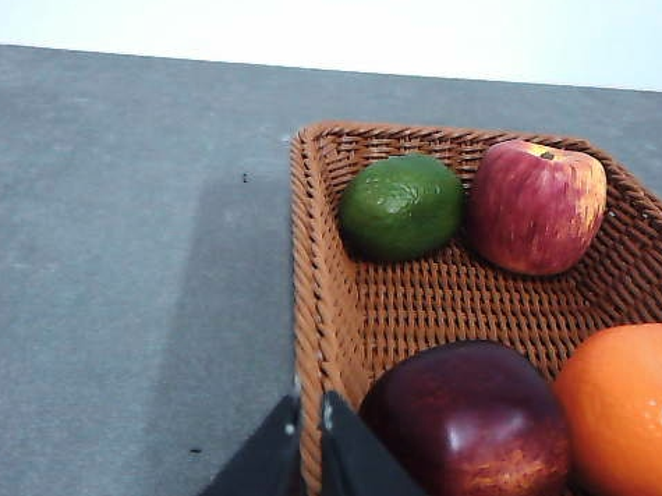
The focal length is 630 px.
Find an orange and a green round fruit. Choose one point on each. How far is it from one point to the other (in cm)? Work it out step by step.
Orange: pixel (655, 421), depth ≈ 20.3 cm
Green round fruit: pixel (402, 206), depth ≈ 33.3 cm
Offset across the image ≈ 10.1 cm
Depth offset = 33.3 - 20.3 = 13.0 cm
Total distance = √(offset across the image² + depth offset²) = √(10.1² + 13.0²) = 16.5 cm
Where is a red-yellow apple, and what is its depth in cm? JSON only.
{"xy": [537, 205], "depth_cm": 32.6}
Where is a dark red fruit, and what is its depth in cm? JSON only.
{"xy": [474, 428], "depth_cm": 19.2}
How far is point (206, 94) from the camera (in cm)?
61.9
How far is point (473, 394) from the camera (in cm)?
19.8
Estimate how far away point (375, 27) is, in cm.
69.6
